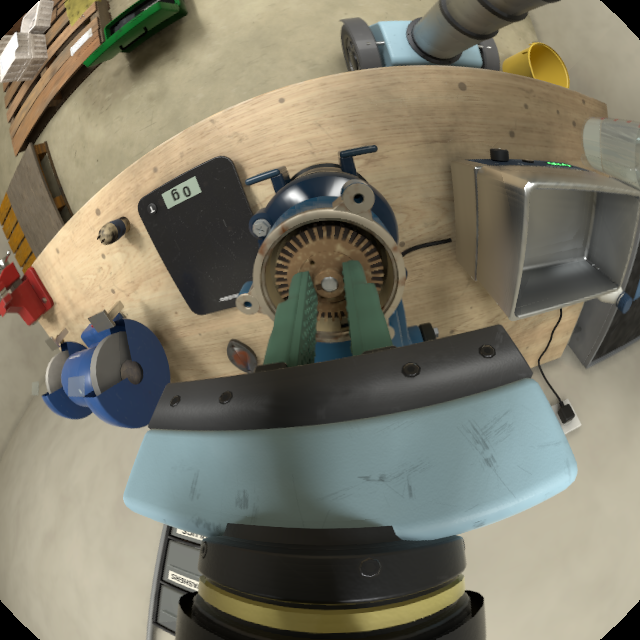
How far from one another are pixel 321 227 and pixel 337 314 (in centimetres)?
6.1

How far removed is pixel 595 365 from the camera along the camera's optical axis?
1.374 feet

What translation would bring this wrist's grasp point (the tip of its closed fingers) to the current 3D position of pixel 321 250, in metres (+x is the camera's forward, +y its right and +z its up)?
(-0.009, -0.005, 0.016)

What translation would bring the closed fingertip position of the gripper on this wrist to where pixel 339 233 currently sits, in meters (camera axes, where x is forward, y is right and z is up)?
(-0.015, 0.005, 0.025)

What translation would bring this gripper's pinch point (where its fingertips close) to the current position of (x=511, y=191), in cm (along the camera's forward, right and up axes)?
(0.8, 16.0, 8.8)

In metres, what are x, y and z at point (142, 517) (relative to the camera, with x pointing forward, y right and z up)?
(0.441, -0.497, -0.553)

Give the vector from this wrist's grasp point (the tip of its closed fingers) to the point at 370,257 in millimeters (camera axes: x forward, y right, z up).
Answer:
(-7, 24, 13)

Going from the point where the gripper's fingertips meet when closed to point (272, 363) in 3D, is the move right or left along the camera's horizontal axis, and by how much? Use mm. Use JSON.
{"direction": "left", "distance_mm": 22}

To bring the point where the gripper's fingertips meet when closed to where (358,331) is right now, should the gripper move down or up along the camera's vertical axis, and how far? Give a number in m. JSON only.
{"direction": "down", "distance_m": 0.028}

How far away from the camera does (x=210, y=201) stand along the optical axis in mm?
289

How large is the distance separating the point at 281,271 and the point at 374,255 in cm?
5.7

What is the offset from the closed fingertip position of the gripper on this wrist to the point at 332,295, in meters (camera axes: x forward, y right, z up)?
(0.001, 0.002, -0.009)

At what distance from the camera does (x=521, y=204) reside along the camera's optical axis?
15.1 centimetres

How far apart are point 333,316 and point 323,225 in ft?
0.20

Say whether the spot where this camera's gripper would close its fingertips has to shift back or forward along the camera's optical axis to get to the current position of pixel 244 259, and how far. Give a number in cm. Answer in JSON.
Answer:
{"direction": "forward", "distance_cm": 19.1}

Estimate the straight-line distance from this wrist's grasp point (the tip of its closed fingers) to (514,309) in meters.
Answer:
0.20

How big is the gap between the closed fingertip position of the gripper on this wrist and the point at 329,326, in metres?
0.04

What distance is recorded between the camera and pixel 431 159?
10.35 inches

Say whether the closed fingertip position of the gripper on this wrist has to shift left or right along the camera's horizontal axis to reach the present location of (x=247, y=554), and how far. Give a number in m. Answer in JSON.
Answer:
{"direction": "left", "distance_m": 0.017}

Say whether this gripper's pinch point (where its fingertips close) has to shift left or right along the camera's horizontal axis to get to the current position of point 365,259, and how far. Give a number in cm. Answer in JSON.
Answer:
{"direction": "right", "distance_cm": 2.1}
